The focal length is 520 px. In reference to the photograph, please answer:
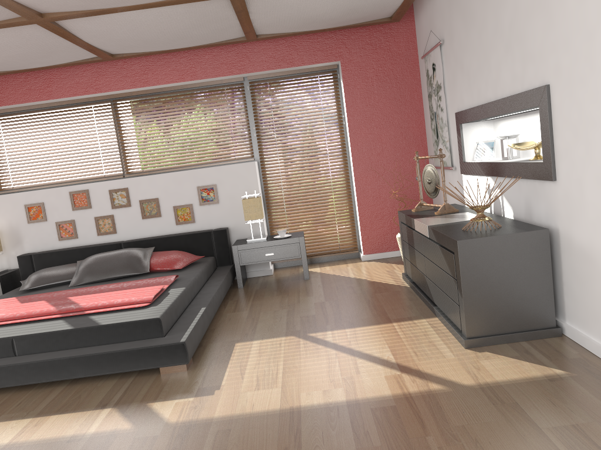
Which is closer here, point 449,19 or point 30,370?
point 30,370

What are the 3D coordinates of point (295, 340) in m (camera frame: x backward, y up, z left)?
(-3.38, -0.75, 0.03)

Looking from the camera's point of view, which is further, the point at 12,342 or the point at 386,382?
the point at 12,342

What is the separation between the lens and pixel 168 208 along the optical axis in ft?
17.7

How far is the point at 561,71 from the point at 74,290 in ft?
12.3

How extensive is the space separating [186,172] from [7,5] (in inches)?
91.7

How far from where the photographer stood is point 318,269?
543cm

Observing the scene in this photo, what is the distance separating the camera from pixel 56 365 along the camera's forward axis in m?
3.06

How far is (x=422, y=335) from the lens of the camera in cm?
317

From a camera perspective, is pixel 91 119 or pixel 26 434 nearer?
pixel 26 434

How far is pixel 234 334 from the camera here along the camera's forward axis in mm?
3658

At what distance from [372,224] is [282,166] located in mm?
1155

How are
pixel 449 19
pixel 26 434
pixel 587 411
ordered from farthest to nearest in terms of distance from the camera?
pixel 449 19, pixel 26 434, pixel 587 411

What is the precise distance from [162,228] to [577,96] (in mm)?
4092

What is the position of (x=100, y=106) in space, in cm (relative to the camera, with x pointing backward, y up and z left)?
(-554, 126, 213)

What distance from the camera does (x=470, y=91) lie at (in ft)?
12.9

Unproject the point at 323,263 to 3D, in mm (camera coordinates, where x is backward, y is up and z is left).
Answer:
(-5733, -423, -249)

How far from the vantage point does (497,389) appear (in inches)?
93.4

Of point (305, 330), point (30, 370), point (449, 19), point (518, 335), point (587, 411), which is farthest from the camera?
point (449, 19)

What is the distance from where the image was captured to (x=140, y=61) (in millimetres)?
5325

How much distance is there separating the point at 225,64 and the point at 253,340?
3072 millimetres

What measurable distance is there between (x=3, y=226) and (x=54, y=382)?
289 centimetres

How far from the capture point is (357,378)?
2.68 metres
